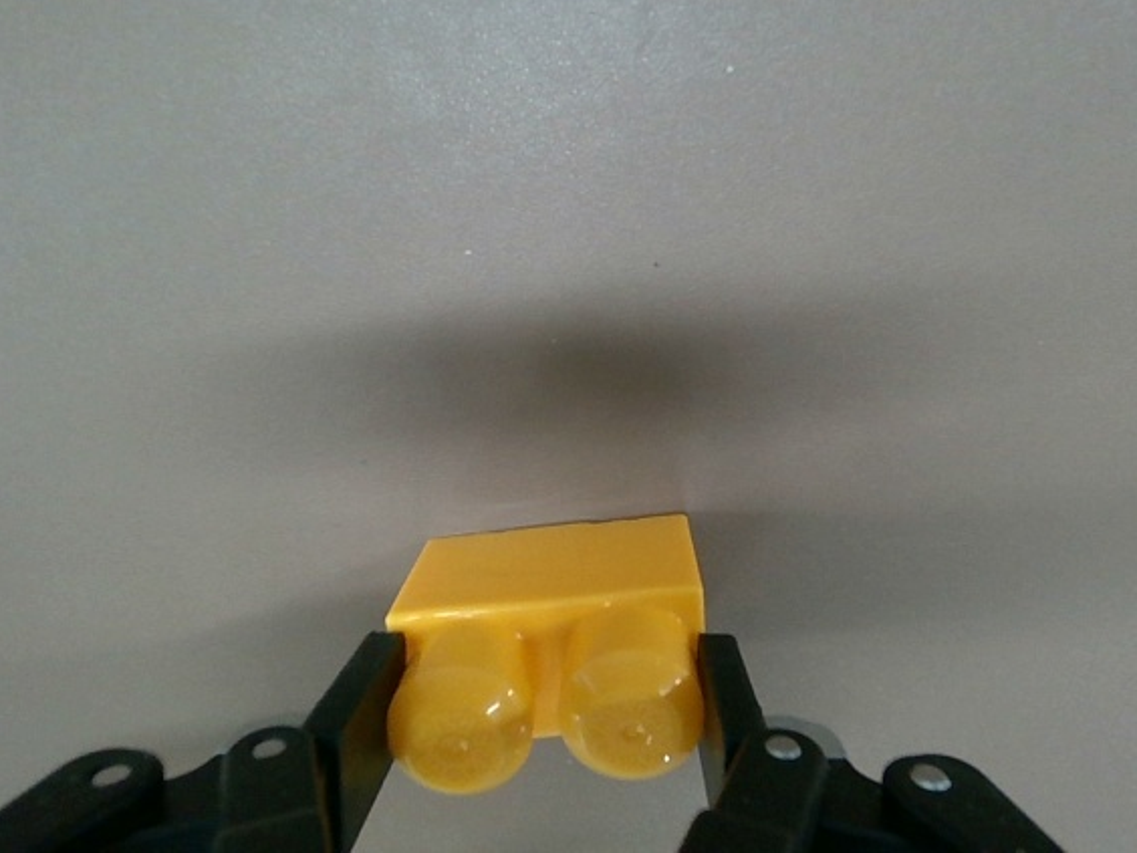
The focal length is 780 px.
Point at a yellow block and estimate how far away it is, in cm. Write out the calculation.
Location: (559, 630)
Edge pixels: (410, 667), (693, 643)
Span in pixels = sqrt((693 - 410)^2 + (667 - 643)^2) = 284 px
Real span ≈ 5.3 cm
Depth = focal length * real span / span in pixels = 780 * 5.3 / 284 = 14.6 cm
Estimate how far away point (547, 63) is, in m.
0.163
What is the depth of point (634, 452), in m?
0.183
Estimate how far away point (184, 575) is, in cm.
18.8
